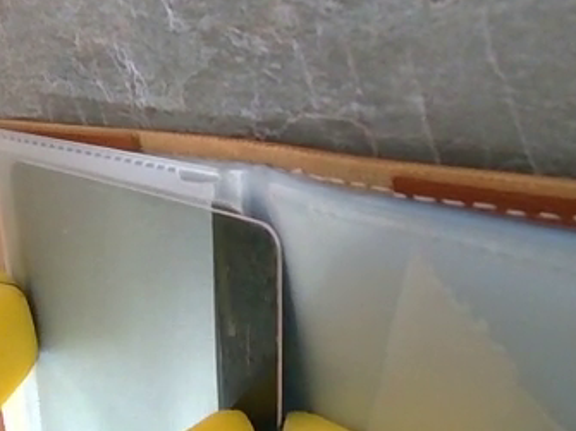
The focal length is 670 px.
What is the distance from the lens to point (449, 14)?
2.62 inches

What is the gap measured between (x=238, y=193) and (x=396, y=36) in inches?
1.10

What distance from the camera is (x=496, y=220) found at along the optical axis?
6.7 centimetres

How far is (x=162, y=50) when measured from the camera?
9.1cm

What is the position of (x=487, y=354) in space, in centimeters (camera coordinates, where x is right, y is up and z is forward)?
(2.1, -1.4, 7.1)

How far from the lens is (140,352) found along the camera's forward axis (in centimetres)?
10.4

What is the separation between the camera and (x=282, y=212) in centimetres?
8.2

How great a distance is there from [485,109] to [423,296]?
21 millimetres

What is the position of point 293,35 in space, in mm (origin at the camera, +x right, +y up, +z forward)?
(1, 21, 78)

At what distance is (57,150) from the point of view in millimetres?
106

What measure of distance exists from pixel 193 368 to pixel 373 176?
0.041 metres

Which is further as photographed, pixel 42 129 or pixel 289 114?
pixel 42 129

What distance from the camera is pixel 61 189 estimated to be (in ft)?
0.351

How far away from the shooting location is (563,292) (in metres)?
0.065

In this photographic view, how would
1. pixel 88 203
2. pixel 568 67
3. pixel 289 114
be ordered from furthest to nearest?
pixel 88 203
pixel 289 114
pixel 568 67

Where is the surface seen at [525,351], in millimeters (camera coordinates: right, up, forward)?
(24, -14, 68)

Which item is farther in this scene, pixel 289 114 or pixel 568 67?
pixel 289 114

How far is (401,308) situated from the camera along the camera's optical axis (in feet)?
0.248

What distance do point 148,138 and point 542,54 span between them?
5.6 cm

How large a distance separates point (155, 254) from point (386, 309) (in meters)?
0.036

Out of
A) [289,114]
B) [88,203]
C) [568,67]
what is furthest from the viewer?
[88,203]
